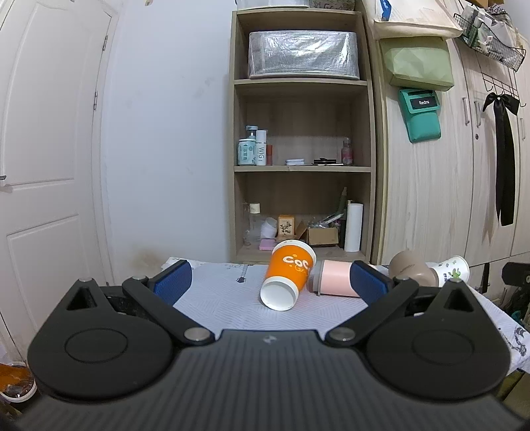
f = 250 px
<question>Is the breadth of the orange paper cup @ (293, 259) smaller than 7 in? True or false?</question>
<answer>True</answer>
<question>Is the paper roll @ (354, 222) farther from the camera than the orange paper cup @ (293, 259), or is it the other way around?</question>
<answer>The paper roll</answer>
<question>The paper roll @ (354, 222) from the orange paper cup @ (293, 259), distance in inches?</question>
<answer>Roughly 20.7 in</answer>
